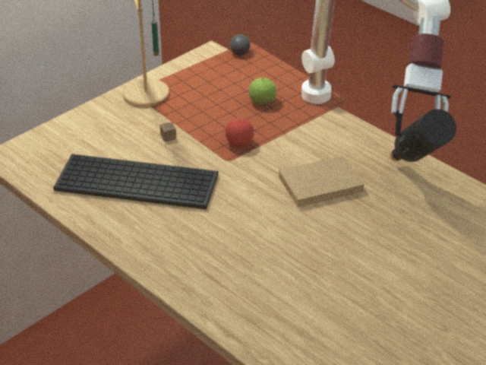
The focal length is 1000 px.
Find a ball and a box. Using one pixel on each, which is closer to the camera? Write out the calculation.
Ball: at (239, 45), depth ≈ 270.8 cm
Box: at (320, 181), depth ≈ 227.4 cm
Depths: 227.4 < 270.8
Closer to the camera: box
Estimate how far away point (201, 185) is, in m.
2.27
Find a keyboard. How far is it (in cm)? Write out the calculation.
Location: (137, 181)
Edge pixels: (62, 172), (212, 190)
Apparent size = √((212 − 62)² + (190 − 172)²) = 151 px
True size ≈ 35.5 cm
Distance = focal length × true size / apparent size = 1000 × 35.5 / 151 = 235.1 cm
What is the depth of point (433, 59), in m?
2.20
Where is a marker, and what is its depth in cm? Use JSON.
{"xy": [155, 36], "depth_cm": 231.9}
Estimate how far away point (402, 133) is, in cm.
218.4
